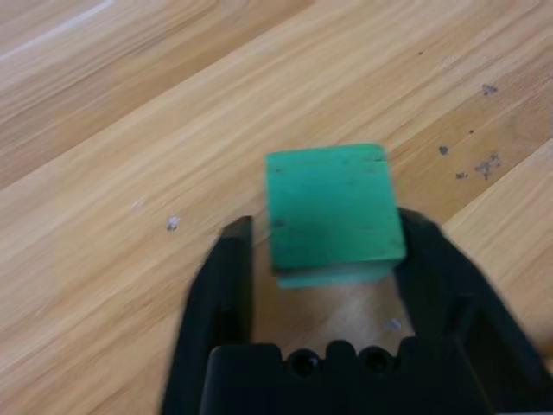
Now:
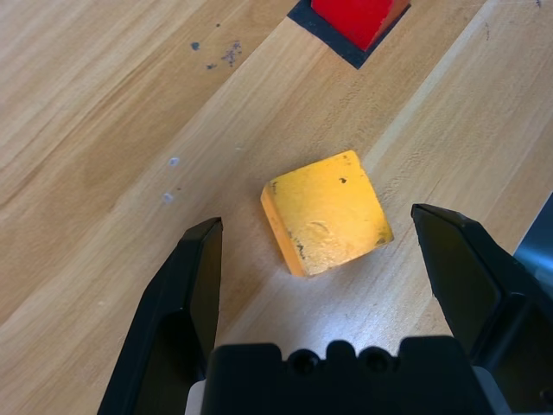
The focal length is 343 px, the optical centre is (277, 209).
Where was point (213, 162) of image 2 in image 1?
hidden
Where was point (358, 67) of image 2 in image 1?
out of view
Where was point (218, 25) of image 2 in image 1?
[471, 132]
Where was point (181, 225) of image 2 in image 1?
hidden
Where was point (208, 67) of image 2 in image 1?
[458, 176]
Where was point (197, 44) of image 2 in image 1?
[446, 149]
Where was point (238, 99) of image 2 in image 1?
[495, 220]
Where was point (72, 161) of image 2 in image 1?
hidden
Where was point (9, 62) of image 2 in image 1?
[247, 138]
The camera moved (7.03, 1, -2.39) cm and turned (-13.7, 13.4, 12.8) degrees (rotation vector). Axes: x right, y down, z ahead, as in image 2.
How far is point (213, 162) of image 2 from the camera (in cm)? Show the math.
Match in image 1: hidden, so can't triangulate
Estimated depth ≈ 16.9 cm
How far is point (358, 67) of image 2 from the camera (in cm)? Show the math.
Match in image 1: out of view, so can't triangulate
Estimated depth ≈ 18.4 cm
